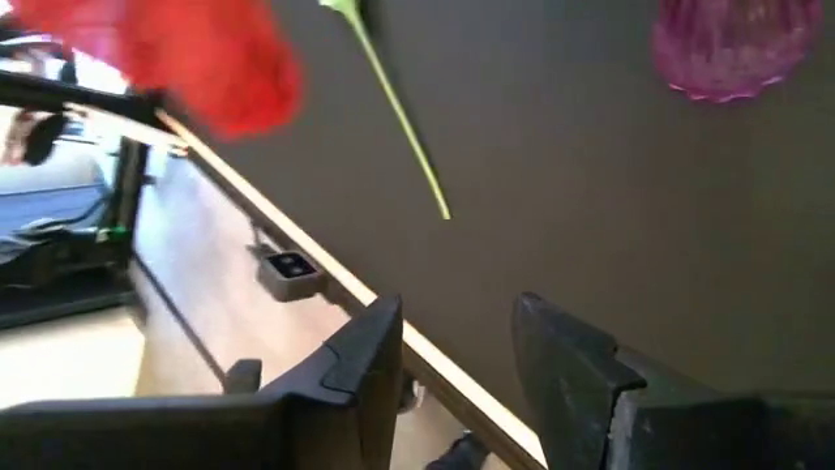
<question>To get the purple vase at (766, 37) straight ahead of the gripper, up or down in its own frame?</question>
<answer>up</answer>
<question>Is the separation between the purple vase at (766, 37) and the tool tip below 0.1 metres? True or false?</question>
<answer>False</answer>
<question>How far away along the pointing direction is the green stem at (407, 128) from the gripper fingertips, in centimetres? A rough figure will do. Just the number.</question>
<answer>27</answer>
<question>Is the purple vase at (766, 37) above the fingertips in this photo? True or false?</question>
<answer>True</answer>
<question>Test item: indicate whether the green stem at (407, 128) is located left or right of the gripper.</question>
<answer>left</answer>
